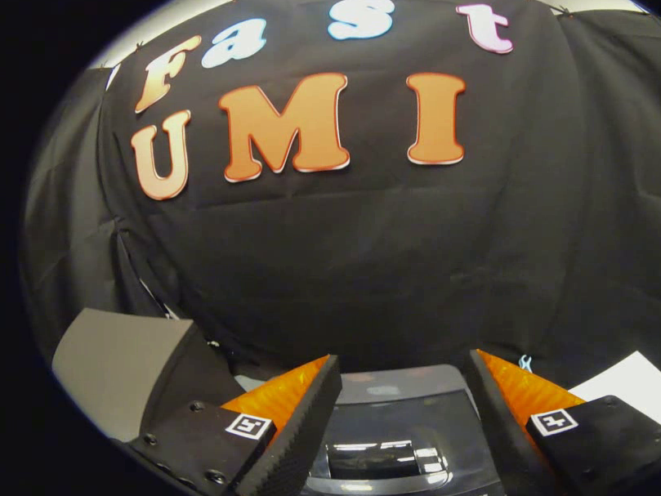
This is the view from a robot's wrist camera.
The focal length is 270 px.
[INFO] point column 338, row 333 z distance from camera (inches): 38
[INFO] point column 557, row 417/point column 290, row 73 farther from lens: point column 290, row 73
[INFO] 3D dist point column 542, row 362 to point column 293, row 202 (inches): 51
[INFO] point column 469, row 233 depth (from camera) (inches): 29
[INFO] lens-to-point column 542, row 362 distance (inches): 33
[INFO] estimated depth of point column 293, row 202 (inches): 31
